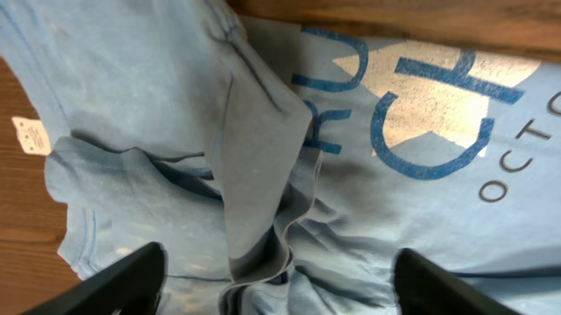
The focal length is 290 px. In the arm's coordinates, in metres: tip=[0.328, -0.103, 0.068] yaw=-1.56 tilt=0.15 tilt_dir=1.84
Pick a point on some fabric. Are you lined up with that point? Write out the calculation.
Fabric: pixel (184, 94)
Going straight down, the gripper lands at: (298, 161)
Error right in the image ≈ -0.058 m
Error up in the image ≈ 0.035 m
Image right, in the arm's axes = (cos(yaw), sin(yaw)) = (cos(-1.56), sin(-1.56)) = (0.011, -1.000)
Image up, in the arm's axes = (-sin(yaw), cos(yaw)) = (1.000, 0.011)
Move = error right × image right + error up × image up = -0.058 × (0.011, -1.000) + 0.035 × (1.000, 0.011) = (0.034, 0.058) m
Target = tip + move = (0.328, -0.103) + (0.034, 0.058) = (0.362, -0.045) m
Distance to move = √(0.034² + 0.058²) = 0.067 m
Lined up (within 0.02 m)? 0.067 ≥ 0.02, so no
